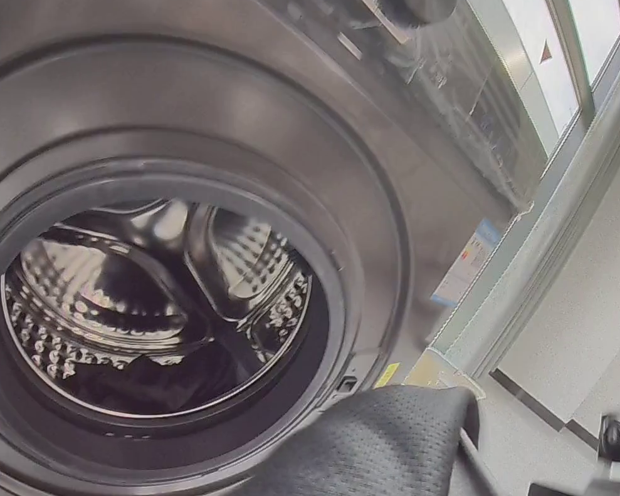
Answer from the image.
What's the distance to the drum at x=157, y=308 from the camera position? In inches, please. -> 22.1 inches
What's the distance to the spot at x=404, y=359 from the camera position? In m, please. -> 0.390 metres
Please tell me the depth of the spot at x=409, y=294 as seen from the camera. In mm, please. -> 333 millimetres
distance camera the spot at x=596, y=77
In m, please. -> 1.485 metres
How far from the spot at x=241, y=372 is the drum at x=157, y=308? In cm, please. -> 23.2 centimetres
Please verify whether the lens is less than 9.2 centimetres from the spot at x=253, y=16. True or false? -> false
